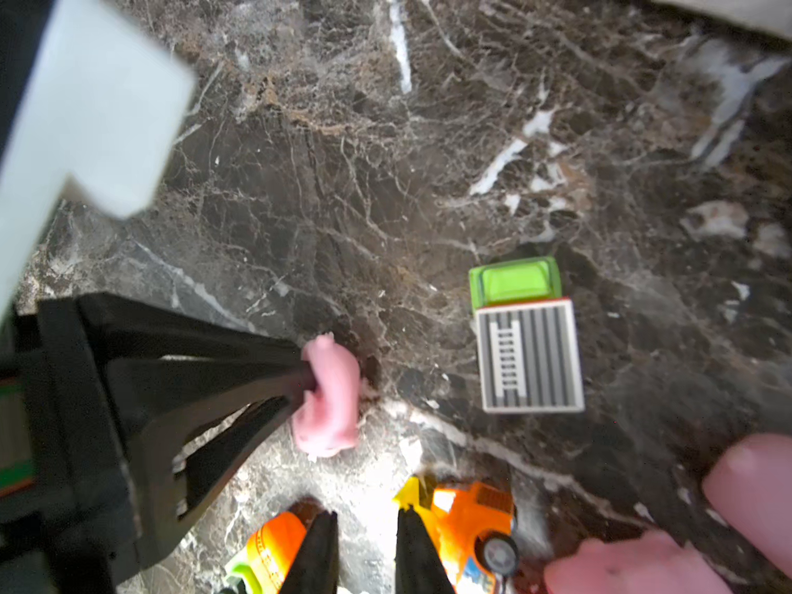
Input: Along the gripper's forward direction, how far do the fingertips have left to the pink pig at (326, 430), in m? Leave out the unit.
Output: 0.044
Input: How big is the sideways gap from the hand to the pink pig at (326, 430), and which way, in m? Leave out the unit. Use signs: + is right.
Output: -0.015
